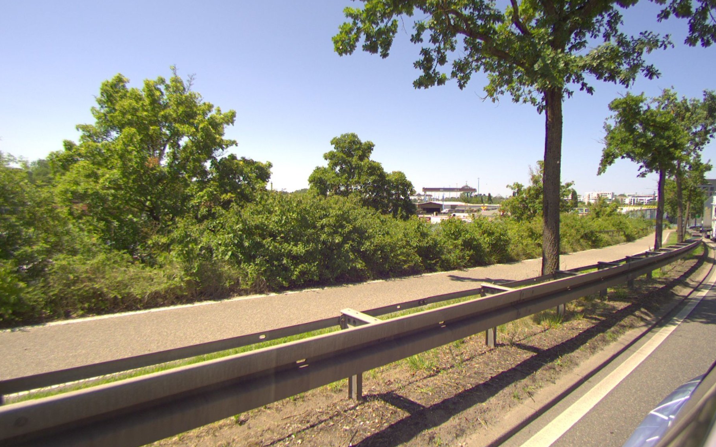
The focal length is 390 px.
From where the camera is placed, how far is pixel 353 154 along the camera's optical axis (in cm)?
1680

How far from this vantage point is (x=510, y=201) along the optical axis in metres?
23.8

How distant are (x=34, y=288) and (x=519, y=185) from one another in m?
24.2

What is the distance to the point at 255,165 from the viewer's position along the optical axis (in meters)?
9.61

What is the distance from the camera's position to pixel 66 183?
260 inches

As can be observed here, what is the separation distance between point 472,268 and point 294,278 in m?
5.15

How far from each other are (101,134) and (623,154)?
17242 millimetres

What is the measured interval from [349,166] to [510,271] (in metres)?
8.82

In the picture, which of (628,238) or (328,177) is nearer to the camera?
(328,177)

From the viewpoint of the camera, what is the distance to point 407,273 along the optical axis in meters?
8.69

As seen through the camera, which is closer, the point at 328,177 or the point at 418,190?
the point at 328,177

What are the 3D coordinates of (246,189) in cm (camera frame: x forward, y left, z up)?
(819, 235, 69)

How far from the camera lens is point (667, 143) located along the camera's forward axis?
14.6 m

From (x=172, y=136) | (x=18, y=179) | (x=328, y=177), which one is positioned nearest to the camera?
(x=18, y=179)

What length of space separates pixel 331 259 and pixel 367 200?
10.8 m

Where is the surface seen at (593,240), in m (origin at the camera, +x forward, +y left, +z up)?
(19.43, -11.46, -0.80)

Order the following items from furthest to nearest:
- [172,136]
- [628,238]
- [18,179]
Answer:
[628,238] > [172,136] > [18,179]

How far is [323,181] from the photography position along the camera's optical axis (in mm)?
15370

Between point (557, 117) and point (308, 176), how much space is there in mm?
10570

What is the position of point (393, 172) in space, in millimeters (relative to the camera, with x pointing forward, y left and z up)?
(18256, -1648, 2293)

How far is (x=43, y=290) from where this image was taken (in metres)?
4.62

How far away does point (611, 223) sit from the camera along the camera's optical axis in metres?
25.8

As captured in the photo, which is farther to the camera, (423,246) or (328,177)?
(328,177)
